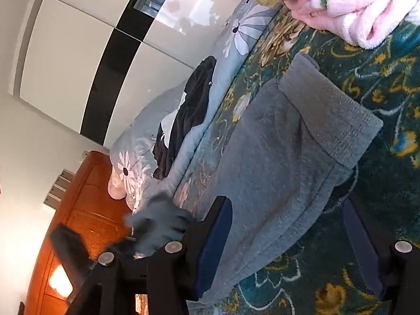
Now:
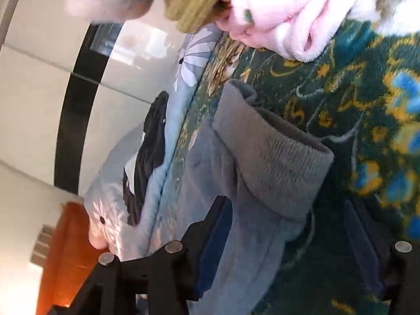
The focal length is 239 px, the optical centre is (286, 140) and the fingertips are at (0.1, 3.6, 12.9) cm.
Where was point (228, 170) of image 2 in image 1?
[292, 123]
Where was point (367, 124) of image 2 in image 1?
[411, 104]
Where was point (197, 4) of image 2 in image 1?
out of view
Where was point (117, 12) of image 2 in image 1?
out of view
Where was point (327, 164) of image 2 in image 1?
[377, 129]
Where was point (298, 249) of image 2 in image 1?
[340, 197]
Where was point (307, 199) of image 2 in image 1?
[358, 153]
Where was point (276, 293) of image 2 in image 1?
[312, 235]
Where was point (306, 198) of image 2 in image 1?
[358, 151]
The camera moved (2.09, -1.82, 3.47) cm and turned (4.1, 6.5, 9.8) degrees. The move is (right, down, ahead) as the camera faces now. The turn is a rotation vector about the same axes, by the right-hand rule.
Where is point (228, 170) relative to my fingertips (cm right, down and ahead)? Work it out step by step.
In image 1: (292, 123)
Lens distortion: small
With the camera's turn undone = (292, 123) rotated by (-4.1, -6.5, -9.8) degrees = (263, 142)
Shift in x = 263 - 228 = 35 px
Pixels from centre = 263 - 286 = -23 px
Depth = (focal length * move right - pixels from centre * move ahead) / shift = (239 * 2.09 - (-23) * 3.47) / 35 = (499.51 - (-79.81)) / 35 = 579.32 / 35 = 16.6 cm
Right of the camera = (x - centre x) * depth / focal length = (228 - 286) * 16.6 / 239 = -4.0 cm
Down from the camera = (y - centre y) * depth / focal length = (170 - 140) * 16.6 / 239 = 2.1 cm
From the fingertips = (right, down, depth) - fingertips = (-4.0, 2.1, 16.6) - (0.1, 3.6, 12.9) = (-4.1, -1.5, 3.7) cm
Would the fingertips close on that exact spot? no
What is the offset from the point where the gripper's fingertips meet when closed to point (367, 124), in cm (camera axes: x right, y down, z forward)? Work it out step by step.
In image 1: (411, 104)
Lens distortion: too large to triangulate
Estimated depth ~ 12.4 cm
Right of the camera ~ 4.4 cm
Down from the camera ~ -0.9 cm
From the fingertips = (right, down, depth) - fingertips = (4.4, -0.9, 12.4) - (0.1, 3.6, 12.9) = (4.3, -4.5, -0.5) cm
Would the fingertips close on that exact spot? no
